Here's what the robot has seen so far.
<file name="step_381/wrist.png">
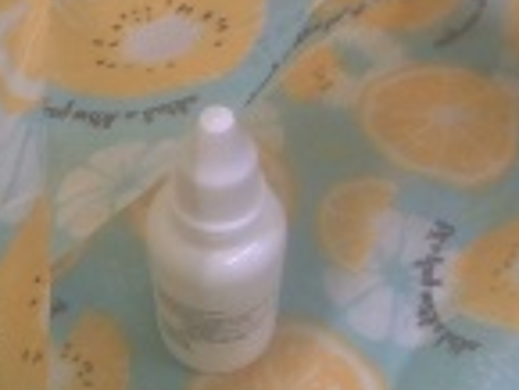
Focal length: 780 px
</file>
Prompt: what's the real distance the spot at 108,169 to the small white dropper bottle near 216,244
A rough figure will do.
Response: 7 centimeters

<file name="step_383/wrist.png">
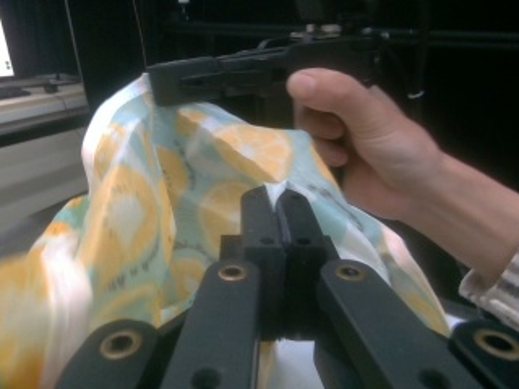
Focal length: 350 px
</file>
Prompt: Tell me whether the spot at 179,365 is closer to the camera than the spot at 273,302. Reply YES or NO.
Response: YES

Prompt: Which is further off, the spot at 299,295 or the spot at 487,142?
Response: The spot at 487,142

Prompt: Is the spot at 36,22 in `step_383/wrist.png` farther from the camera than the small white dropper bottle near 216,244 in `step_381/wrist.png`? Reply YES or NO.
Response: YES

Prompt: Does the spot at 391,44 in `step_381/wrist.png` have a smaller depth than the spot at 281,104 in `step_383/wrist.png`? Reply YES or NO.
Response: NO

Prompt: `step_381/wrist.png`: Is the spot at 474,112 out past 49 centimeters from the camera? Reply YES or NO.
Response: NO

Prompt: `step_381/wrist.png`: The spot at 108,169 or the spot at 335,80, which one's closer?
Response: The spot at 108,169

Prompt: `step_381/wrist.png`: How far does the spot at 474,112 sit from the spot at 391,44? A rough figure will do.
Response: 4 centimeters

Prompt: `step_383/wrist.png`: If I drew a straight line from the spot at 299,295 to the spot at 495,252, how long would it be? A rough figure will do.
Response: 20 centimeters

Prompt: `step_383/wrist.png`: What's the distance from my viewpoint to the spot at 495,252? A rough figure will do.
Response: 22 centimeters

